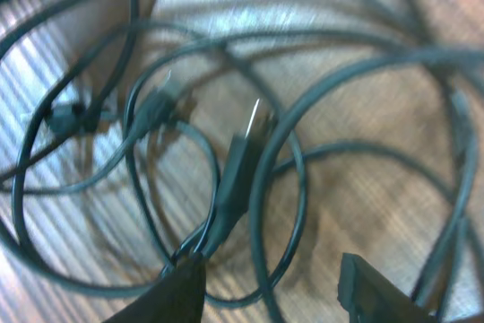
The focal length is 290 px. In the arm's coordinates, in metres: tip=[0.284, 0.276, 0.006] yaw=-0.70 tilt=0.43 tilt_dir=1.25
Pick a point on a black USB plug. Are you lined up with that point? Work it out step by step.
Black USB plug: at (246, 146)
Spot straight below the gripper: (283, 251)
Error right in the image ≈ -0.011 m
Error up in the image ≈ 0.039 m
Image right, in the arm's axes = (cos(yaw), sin(yaw)) = (cos(-0.70), sin(-0.70)) = (0.765, -0.644)
Image up, in the arm's axes = (-sin(yaw), cos(yaw)) = (0.644, 0.765)
Move = error right × image right + error up × image up = -0.011 × (0.765, -0.644) + 0.039 × (0.644, 0.765) = (0.017, 0.037) m
Target = tip + move = (0.284, 0.276) + (0.017, 0.037) = (0.301, 0.313) m
Length of the move = √(0.017² + 0.037²) = 0.041 m
Lined up (within 0.02 m)? 0.041 ≥ 0.02, so no
